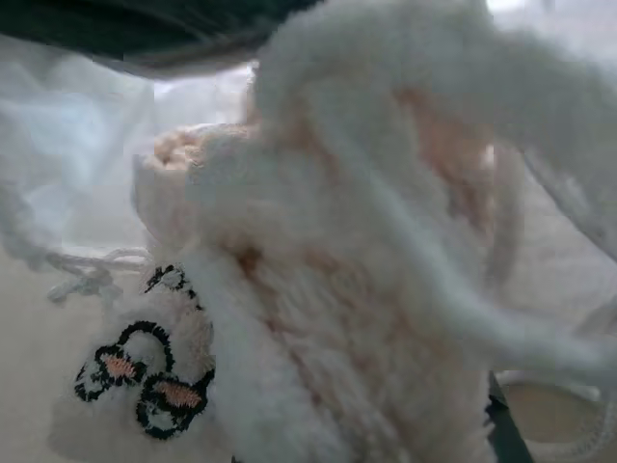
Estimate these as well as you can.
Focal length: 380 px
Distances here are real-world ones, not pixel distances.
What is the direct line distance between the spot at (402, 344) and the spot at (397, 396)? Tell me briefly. Roughly 0.8 cm.
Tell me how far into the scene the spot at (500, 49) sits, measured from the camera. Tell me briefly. Roughly 6.2 cm from the viewpoint.
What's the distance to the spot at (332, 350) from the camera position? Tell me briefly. Around 6.4 cm.
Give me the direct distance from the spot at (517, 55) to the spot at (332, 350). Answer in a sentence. That's roughly 5.7 cm.
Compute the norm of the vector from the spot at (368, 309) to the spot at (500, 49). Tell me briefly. Looks like 4.8 cm.
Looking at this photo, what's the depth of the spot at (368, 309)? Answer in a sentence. Its depth is about 6.5 cm.
